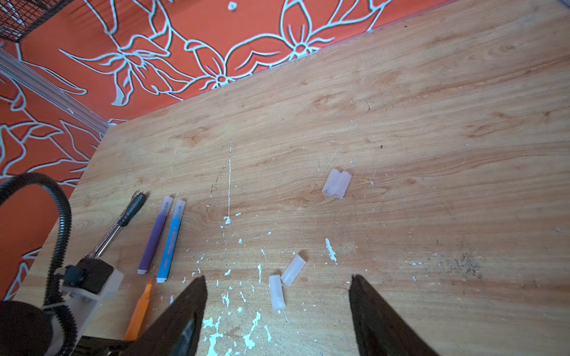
> Which is nearer to us in this shot, the surface at column 295, row 91 or the surface at column 501, row 161? Tell me briefly.
Looks like the surface at column 501, row 161.
> Which object lies further away from the lens, the surface at column 207, row 29 or the surface at column 285, row 246? Answer in a sentence.
The farther one is the surface at column 207, row 29.
> If you measured from the camera, would the surface at column 505, row 215 or the surface at column 182, row 138 be closer? Answer in a sentence.
The nearer one is the surface at column 505, row 215.
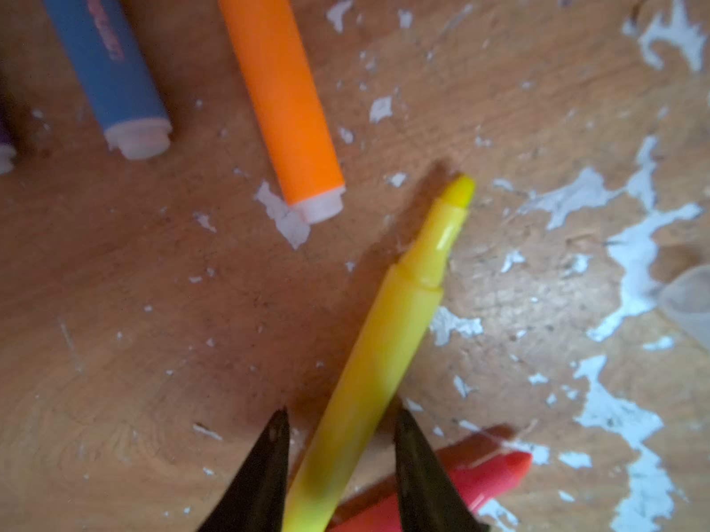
> Which is nearer to us in this shot, the surface at column 9, row 476 or the surface at column 216, row 268? Tell me briefly.
Looks like the surface at column 216, row 268.
> Which object lies further away from the lens, the surface at column 207, row 459 or the surface at column 375, row 297? Answer in a sentence.
The farther one is the surface at column 207, row 459.
> If you measured from the camera, would the surface at column 406, row 68 or the surface at column 4, row 354 be closer? Answer in a sentence.
The nearer one is the surface at column 406, row 68.
